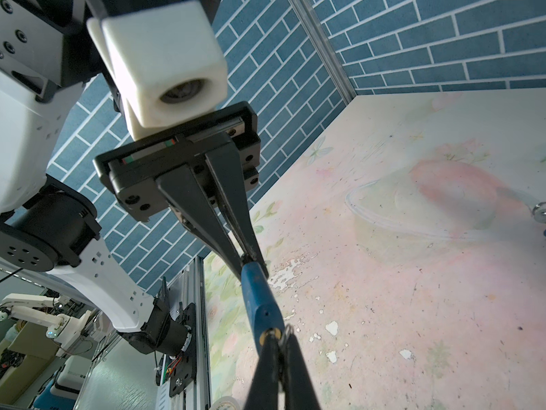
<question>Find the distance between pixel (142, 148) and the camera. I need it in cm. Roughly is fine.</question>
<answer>About 12 centimeters.</answer>
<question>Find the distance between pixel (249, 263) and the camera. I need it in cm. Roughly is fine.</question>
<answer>About 12 centimeters.</answer>
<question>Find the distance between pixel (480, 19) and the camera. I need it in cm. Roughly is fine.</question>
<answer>About 36 centimeters.</answer>
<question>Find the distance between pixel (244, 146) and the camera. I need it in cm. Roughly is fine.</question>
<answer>About 15 centimeters.</answer>
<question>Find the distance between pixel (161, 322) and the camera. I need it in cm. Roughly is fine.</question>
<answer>About 48 centimeters.</answer>
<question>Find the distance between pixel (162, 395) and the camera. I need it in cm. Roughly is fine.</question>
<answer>About 49 centimeters.</answer>
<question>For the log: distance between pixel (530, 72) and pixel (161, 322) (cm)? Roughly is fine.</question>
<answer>About 77 centimeters.</answer>
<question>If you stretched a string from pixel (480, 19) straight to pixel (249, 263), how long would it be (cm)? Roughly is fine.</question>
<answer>About 50 centimeters.</answer>
